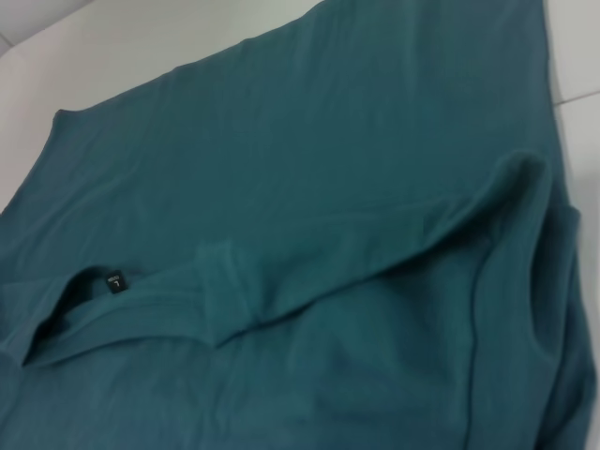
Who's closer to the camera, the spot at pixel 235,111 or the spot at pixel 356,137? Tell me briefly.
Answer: The spot at pixel 356,137 sits closer.
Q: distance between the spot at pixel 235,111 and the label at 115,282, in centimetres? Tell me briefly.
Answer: roughly 17.7 cm
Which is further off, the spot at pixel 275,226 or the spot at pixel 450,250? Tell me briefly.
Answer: Farther: the spot at pixel 275,226
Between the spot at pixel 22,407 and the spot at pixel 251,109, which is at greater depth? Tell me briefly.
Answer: The spot at pixel 251,109 is the more distant one.
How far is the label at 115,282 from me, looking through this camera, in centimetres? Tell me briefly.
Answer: I'd say 41.5 cm.
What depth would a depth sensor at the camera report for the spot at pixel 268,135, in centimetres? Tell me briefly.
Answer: Somewhere near 43.8 cm.
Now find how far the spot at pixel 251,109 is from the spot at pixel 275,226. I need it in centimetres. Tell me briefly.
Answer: 15.4 cm
